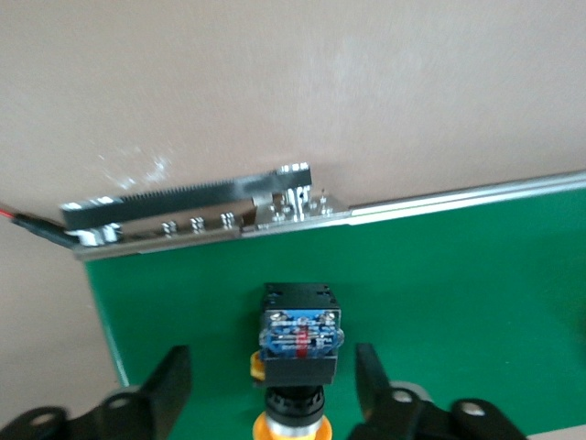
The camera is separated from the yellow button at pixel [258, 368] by 16.6 cm.
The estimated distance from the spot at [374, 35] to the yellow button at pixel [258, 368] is 20.4 cm.
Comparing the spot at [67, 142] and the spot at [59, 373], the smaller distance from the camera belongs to the spot at [67, 142].
